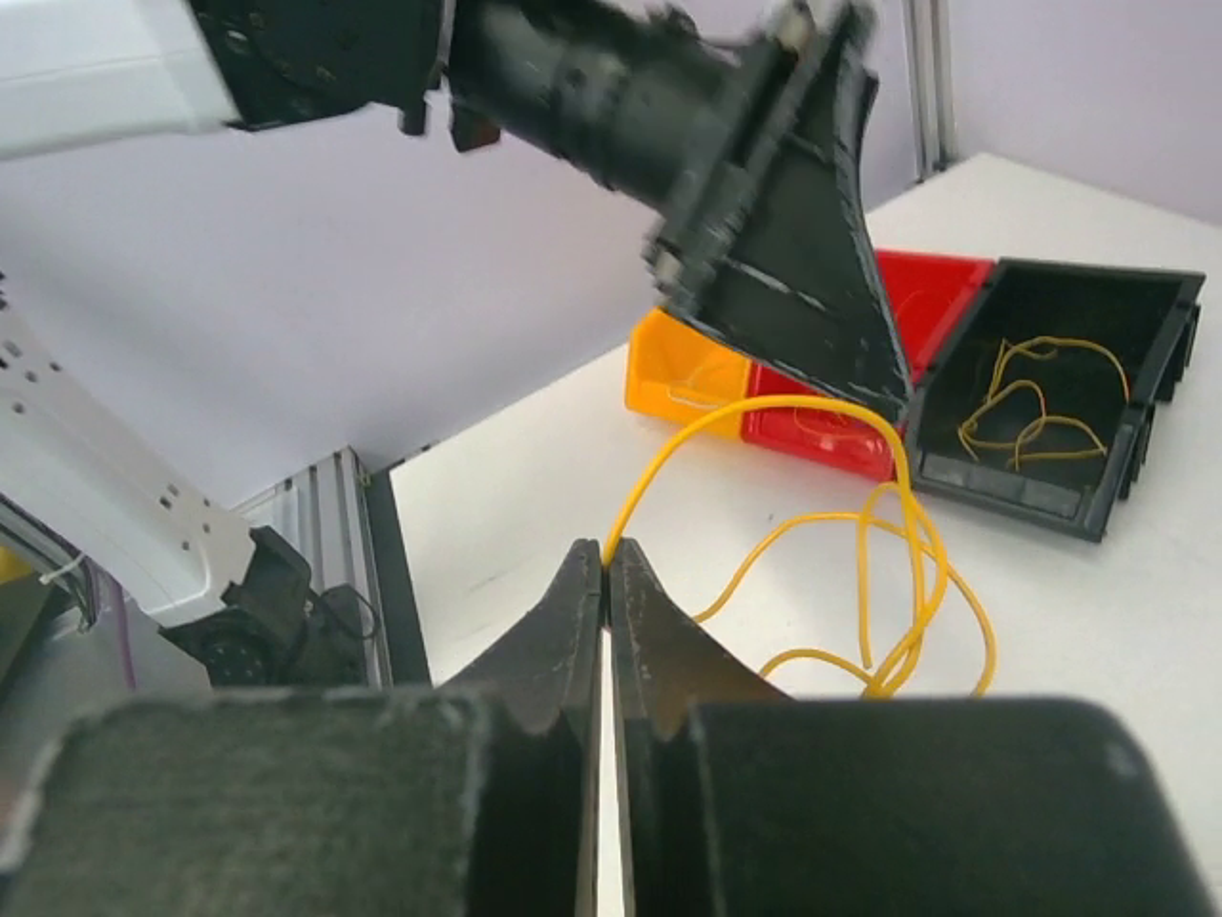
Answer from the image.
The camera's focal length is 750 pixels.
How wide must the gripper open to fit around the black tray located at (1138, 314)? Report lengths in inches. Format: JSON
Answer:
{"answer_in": 4.8}
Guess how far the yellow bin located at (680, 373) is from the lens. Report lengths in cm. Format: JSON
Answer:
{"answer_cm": 66.2}
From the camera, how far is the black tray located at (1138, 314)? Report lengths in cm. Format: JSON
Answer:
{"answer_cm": 46.9}
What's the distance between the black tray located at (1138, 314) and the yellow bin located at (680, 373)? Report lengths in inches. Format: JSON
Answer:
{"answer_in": 13.2}
